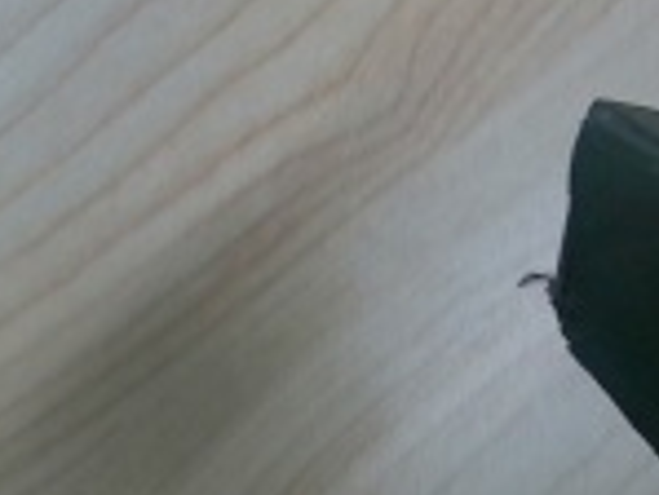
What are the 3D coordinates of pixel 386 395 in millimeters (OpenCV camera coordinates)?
(8, 22, 151)

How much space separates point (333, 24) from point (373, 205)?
0.030 meters

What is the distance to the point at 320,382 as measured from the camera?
14.9cm

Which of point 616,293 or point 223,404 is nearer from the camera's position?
point 616,293

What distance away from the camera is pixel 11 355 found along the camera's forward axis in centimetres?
13.9

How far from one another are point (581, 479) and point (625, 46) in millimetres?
68

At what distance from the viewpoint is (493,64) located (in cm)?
15.9

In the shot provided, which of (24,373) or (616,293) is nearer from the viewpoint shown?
(616,293)

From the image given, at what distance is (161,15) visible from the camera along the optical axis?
148 mm

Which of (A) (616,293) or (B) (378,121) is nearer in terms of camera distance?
(A) (616,293)

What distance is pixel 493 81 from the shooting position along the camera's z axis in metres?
0.159

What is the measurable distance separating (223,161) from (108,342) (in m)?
0.033

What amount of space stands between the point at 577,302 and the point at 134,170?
0.225ft

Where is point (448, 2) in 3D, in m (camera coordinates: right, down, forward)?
(0.018, -0.040, 0.158)

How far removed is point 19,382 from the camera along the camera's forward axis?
0.456ft

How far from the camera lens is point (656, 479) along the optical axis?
0.520 feet

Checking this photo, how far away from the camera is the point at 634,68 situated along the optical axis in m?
0.164

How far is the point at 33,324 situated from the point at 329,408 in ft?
0.152

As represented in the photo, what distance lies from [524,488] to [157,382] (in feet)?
0.188

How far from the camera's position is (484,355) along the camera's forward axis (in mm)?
154

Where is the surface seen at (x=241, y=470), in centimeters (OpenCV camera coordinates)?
(-1.4, 3.3, 14.5)
